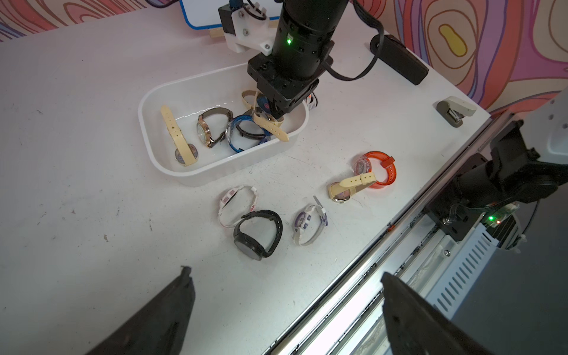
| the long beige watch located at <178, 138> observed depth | 29.3 centimeters. |
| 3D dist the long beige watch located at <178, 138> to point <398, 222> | 37.8 centimeters. |
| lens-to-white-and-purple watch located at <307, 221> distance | 28.7 centimeters. |
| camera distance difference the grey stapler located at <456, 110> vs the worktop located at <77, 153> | 11.7 centimeters. |
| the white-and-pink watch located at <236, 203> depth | 31.5 centimeters. |
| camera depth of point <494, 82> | 49.1 centimeters. |
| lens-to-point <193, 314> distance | 25.1 centimeters. |
